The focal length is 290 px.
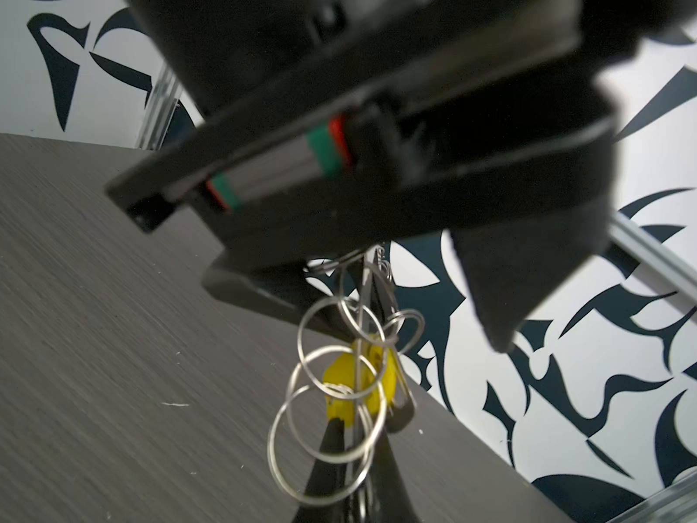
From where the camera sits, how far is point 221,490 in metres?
0.252

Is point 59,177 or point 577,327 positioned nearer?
point 59,177

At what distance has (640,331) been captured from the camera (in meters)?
0.480

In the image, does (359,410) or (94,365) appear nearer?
(359,410)

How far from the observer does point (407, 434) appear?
0.442m

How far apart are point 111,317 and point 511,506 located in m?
0.620

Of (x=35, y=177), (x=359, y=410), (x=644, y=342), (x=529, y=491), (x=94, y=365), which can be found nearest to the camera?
(x=359, y=410)

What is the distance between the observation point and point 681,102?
406mm

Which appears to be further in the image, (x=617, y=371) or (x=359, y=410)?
(x=617, y=371)

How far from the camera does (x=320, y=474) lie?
0.068 meters

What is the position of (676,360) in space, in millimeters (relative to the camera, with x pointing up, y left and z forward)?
(-153, -546, 472)

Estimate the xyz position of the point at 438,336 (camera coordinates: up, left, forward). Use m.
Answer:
(-0.142, -0.179, 0.580)

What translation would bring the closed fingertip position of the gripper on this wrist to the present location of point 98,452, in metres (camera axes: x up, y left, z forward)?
(-0.085, 0.191, 0.132)

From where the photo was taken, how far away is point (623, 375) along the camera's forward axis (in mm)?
501

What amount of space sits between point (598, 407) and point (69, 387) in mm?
759

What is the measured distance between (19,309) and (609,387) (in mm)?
818

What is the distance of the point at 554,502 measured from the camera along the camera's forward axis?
574 millimetres

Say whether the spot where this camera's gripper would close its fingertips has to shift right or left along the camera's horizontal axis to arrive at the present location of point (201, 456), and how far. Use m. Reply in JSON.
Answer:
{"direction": "left", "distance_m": 0.132}

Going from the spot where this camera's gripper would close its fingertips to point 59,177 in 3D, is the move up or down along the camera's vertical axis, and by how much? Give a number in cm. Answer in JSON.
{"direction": "up", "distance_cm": 16.1}

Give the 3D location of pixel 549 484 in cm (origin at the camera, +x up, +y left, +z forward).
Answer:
(-42.0, -40.5, 57.3)

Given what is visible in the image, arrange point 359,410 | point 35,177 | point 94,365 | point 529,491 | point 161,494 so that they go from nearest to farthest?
1. point 359,410
2. point 161,494
3. point 94,365
4. point 35,177
5. point 529,491

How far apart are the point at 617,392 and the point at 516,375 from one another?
6.46 inches

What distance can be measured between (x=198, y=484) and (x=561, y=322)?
0.578 metres

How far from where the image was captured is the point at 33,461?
0.664 ft

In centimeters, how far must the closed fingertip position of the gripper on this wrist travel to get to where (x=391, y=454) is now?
2.4

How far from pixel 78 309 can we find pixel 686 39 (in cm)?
80.2

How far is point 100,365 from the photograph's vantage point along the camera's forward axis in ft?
0.889
